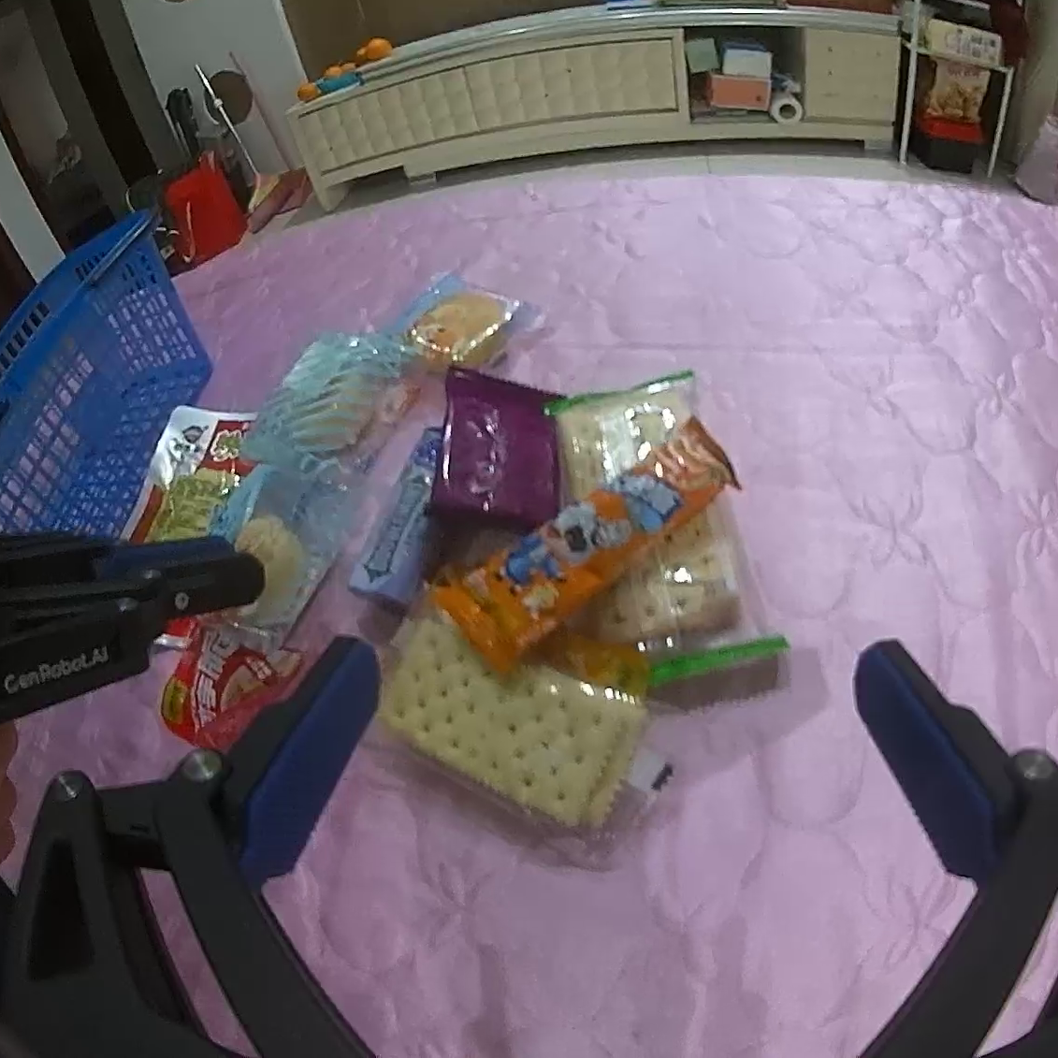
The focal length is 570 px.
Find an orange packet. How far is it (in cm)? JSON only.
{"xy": [531, 586], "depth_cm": 16.6}
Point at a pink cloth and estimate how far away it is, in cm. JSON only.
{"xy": [1010, 443], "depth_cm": 21.4}
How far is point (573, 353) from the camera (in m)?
0.281
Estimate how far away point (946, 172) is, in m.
1.226
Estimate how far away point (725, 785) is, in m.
0.157
